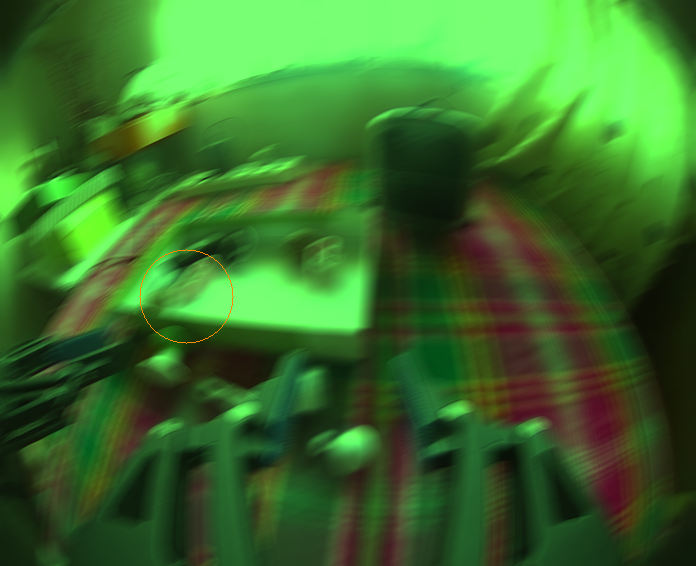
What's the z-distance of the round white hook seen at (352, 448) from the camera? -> 11.8 cm.
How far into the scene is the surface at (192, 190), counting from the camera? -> 44.2 cm.
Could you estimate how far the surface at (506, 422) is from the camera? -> 13.6 cm.
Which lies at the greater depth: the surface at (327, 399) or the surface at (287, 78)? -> The surface at (287, 78).
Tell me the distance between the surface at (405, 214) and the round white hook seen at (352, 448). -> 23.9 cm.
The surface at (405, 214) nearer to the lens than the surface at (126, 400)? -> No.
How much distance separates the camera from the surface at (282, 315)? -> 21.2 cm.
